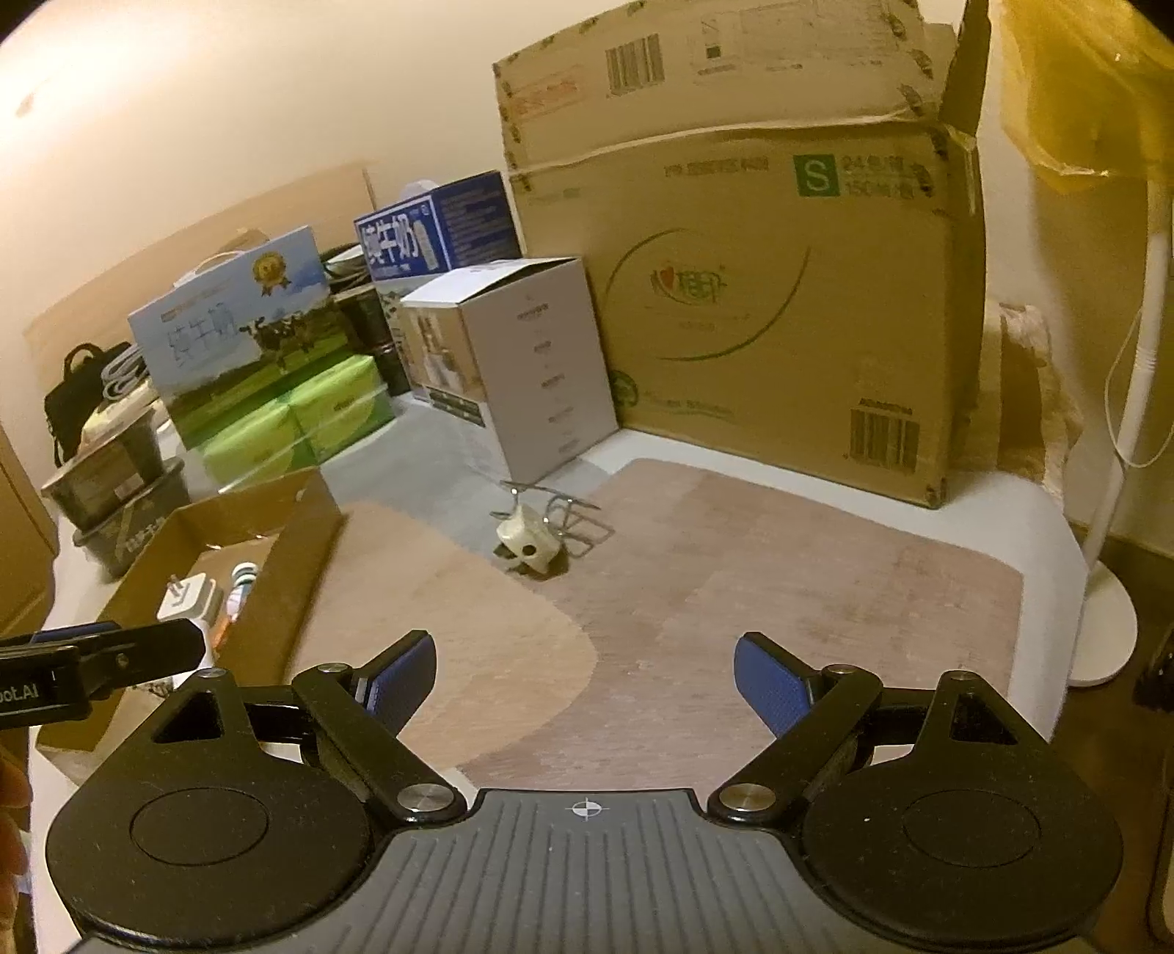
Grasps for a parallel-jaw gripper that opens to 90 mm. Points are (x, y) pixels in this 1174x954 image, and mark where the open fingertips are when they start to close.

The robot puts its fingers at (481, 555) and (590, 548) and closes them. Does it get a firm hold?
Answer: Yes

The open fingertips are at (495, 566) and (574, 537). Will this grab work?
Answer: Yes

